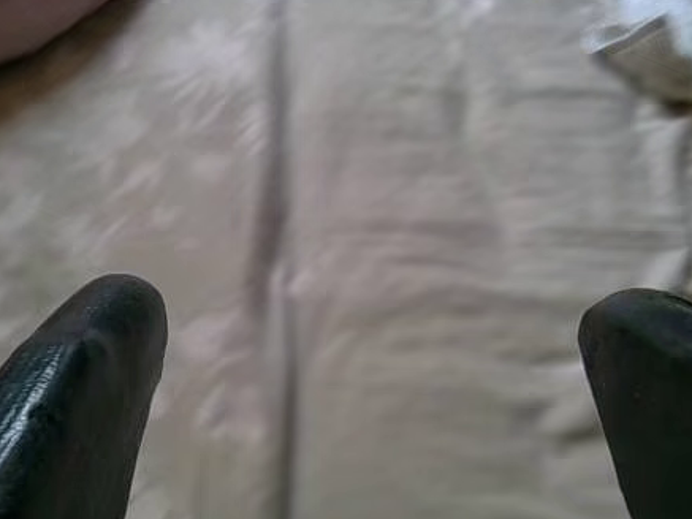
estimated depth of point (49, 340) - 7.3cm.
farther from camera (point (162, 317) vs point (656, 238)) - Point (656, 238).
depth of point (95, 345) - 7.4cm.
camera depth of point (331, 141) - 48.8cm.
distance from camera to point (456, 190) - 47.0cm.
